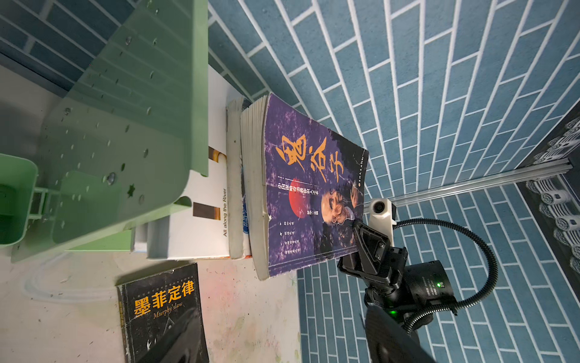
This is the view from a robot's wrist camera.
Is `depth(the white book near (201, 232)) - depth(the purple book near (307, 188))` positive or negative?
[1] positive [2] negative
[2]
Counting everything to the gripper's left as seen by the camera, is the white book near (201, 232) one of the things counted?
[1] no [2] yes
[2]
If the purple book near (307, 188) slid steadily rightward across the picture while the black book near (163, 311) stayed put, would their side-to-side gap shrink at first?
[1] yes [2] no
[2]
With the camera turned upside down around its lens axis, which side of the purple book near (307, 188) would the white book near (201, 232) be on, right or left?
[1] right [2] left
[1]
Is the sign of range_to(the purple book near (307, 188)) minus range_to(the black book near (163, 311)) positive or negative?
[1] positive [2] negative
[2]
